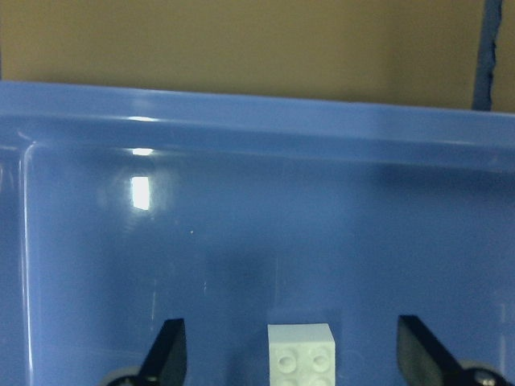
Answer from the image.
Does the block lie closer than 4 centimeters to the tips of the claw?

Yes.

